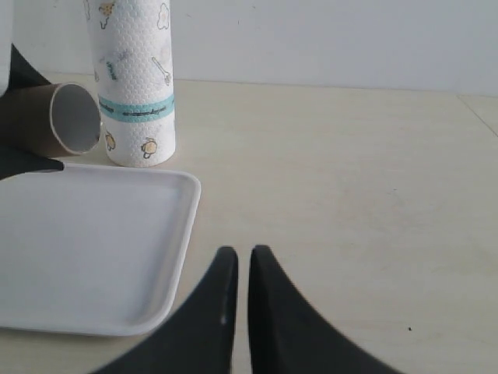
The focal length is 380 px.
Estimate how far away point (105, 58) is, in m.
0.38
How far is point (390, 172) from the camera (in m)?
0.46
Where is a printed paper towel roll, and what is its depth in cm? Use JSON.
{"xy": [128, 30], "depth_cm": 36.3}
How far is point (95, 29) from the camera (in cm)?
37.1
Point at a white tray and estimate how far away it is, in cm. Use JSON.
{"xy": [94, 237], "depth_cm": 35.4}
